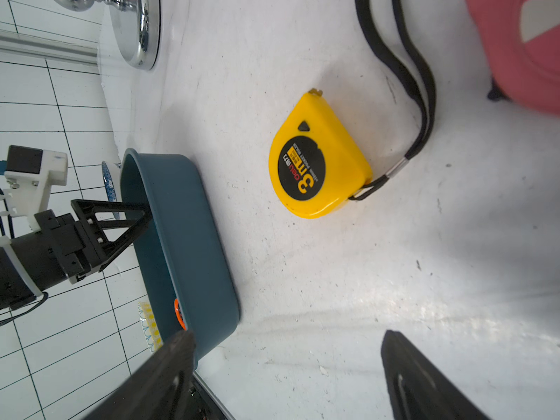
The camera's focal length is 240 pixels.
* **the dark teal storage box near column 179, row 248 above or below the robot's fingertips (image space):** above
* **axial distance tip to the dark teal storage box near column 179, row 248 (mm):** 140
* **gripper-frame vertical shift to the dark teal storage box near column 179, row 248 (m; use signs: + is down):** 0.056
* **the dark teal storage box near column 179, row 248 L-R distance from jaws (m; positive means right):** -0.116
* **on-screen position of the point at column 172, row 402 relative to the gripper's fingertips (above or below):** below
